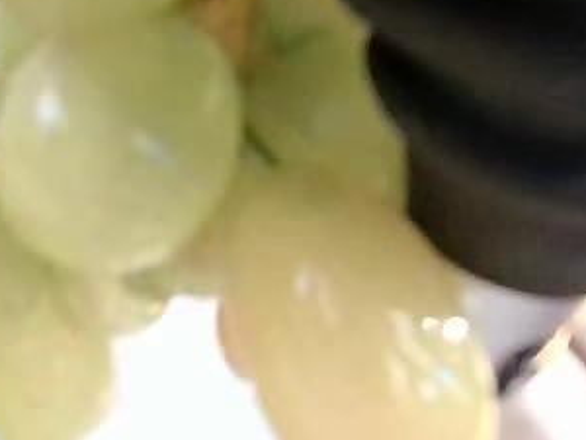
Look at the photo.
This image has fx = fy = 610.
Input: Estimate, in the real 3D scene, the distance from the spot at pixel column 481, row 133 to the spot at pixel column 446, row 347. (in mm) A rough figure will do. Leave out the unit.
Output: 24
Input: Estimate, in the real 3D scene, the distance from the spot at pixel column 495, row 327 to the spot at pixel column 407, row 167. (in mm) A rough figure will do. Leave out the unit.
Output: 25
Input: Estimate, in the real 3D scene, the distance from the spot at pixel column 75, row 147 to the spot at pixel column 30, row 214. (in mm) A rough figure will do. Leave out the unit.
Output: 11
Input: Is the spot at pixel column 30, row 214 further away from the camera than the spot at pixel column 495, row 327? (Y/N)
Output: N.
Input: Check whether the distance from the camera to the spot at pixel column 221, row 227 is below 100 mm. (Y/N)
Output: Y.
